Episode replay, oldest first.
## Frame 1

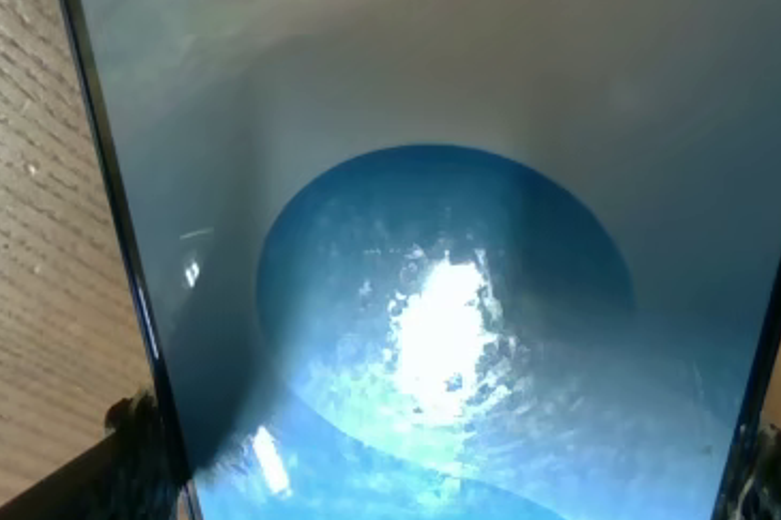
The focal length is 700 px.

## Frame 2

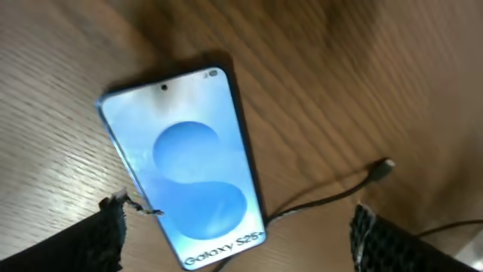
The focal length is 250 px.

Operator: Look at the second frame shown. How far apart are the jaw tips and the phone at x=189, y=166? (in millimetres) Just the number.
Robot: 78
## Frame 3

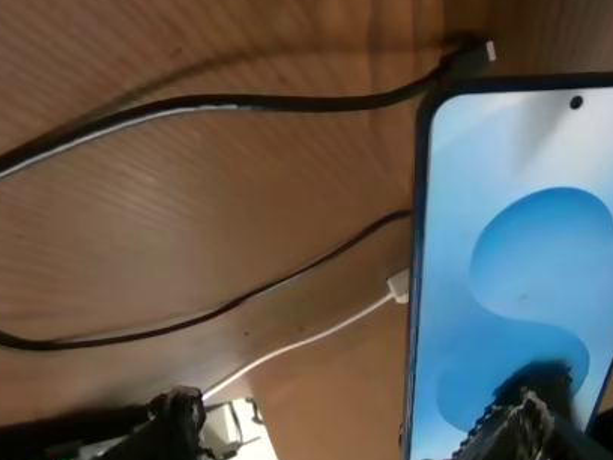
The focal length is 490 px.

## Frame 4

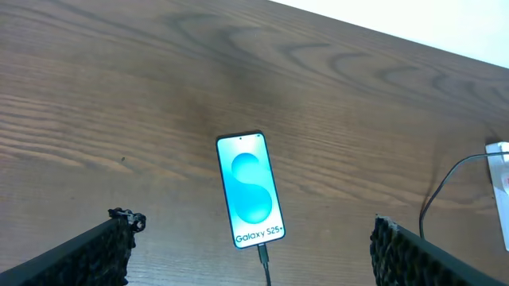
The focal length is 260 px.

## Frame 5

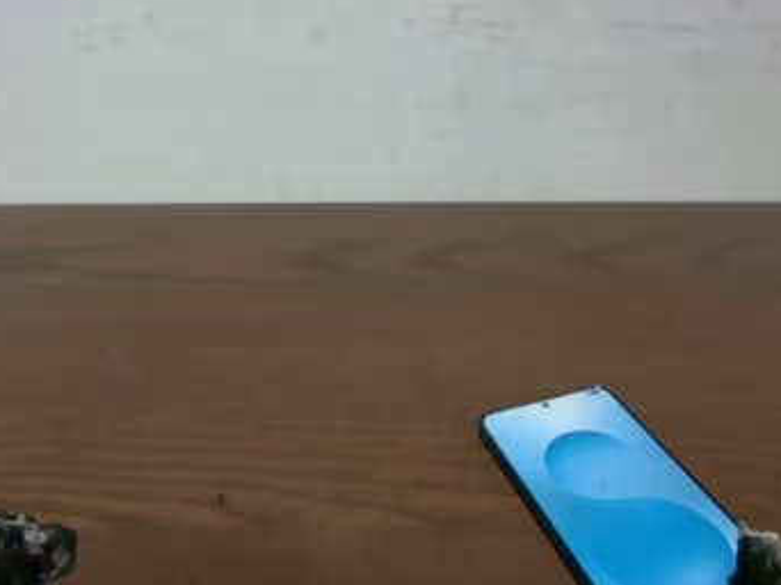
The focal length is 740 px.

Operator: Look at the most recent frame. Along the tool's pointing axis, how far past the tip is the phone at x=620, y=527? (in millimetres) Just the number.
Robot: 170
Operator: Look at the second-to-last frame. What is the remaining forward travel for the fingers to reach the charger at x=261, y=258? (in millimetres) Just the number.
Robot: 180
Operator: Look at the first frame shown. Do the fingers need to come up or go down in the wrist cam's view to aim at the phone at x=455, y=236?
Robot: up
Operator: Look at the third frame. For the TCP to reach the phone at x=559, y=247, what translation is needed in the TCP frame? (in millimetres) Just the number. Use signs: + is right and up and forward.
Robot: [55, 15, 54]
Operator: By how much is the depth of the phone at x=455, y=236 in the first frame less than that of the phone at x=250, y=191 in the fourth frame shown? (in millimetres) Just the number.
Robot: 297
